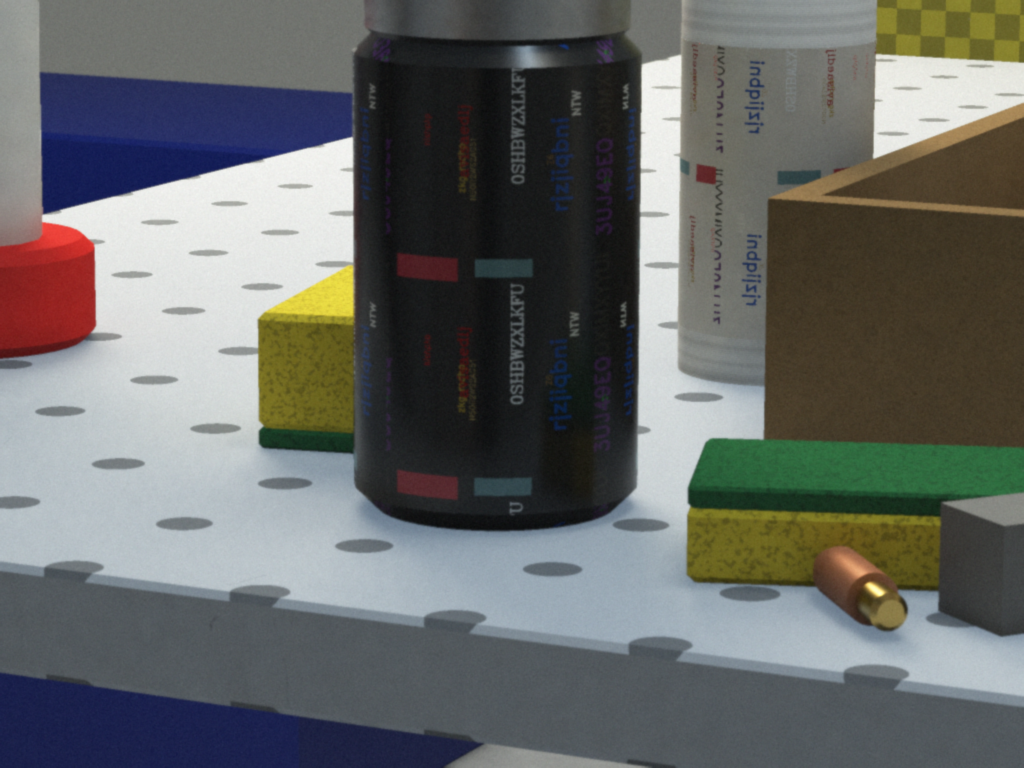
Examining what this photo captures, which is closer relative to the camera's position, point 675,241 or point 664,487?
point 664,487

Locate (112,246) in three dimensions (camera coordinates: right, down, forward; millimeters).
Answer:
(-154, -53, 1509)

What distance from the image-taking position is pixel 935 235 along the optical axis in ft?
3.673

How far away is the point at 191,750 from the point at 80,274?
1623 mm

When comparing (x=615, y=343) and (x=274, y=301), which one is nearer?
(x=615, y=343)

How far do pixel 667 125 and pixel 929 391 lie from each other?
745 mm

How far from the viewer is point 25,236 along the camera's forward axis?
1301 millimetres

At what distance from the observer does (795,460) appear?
1022 millimetres

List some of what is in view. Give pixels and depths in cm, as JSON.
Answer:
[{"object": "jar", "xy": [496, 261], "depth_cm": 103.2}]

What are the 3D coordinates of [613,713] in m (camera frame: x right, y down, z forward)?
(0.024, 0.079, 0.943)

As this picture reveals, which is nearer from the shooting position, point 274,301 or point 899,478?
point 899,478

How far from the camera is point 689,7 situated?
1243mm

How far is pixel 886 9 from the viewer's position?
7.045 ft

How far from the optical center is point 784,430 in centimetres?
115.0

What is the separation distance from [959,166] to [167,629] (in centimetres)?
37.7

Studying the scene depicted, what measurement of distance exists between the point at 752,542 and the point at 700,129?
27.9 centimetres

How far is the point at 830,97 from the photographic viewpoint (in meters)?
1.232

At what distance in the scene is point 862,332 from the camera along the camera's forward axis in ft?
3.721
